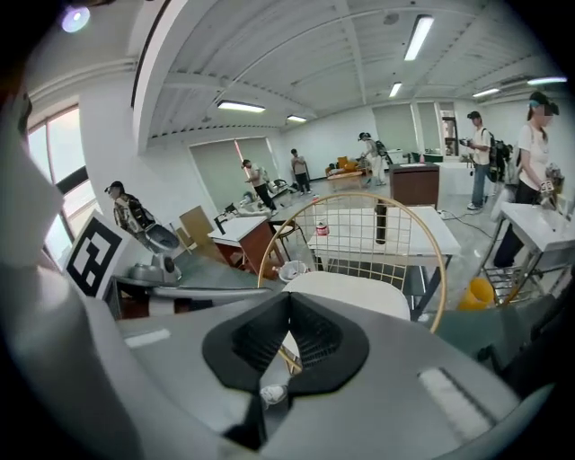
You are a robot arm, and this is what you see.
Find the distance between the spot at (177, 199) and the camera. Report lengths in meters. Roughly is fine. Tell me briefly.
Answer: It's roughly 2.7 meters from the lens.
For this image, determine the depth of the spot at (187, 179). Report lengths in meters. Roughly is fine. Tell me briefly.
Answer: It's about 2.8 meters away.
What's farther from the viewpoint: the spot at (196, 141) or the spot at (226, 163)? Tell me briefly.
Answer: That would be the spot at (226, 163).
